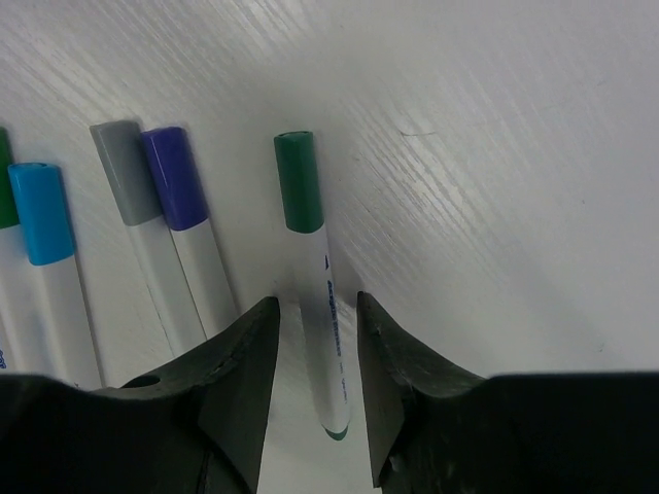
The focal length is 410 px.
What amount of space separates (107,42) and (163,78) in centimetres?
1.7

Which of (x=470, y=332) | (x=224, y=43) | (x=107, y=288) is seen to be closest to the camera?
(x=224, y=43)

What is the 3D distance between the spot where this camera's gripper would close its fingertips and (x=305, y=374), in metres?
0.035

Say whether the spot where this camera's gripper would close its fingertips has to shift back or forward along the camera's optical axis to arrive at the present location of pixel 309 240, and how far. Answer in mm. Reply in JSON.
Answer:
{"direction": "back", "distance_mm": 22}

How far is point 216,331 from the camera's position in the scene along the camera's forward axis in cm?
15.1

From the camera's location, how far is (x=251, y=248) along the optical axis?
0.463 ft

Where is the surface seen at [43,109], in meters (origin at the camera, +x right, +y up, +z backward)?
(-0.084, 0.041, -0.118)

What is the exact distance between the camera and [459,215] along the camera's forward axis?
144mm

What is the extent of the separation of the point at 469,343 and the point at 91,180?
151 millimetres

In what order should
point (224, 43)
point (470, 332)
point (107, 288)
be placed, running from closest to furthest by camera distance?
1. point (224, 43)
2. point (107, 288)
3. point (470, 332)

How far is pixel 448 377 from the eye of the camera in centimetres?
7.4

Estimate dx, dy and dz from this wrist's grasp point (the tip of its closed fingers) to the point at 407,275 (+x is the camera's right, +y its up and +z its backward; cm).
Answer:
(3.3, 1.0, -0.2)

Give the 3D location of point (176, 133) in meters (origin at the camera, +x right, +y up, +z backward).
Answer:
(-0.046, 0.035, -0.121)

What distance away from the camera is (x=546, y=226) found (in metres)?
0.149

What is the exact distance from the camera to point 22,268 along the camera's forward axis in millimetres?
133

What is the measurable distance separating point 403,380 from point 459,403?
0.033 meters

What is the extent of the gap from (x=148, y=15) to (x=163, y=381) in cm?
9.8

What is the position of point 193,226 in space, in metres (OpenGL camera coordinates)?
(-0.045, 0.008, -0.132)

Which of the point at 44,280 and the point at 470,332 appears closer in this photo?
the point at 44,280

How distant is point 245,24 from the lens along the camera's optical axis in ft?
0.375

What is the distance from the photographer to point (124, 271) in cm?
14.0

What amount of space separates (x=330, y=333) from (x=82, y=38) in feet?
0.388

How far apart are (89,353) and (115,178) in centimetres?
7.1

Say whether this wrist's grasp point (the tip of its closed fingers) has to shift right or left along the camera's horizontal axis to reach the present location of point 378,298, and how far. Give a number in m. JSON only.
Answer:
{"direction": "right", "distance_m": 0.023}

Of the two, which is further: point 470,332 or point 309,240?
point 470,332

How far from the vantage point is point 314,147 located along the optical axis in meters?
0.122
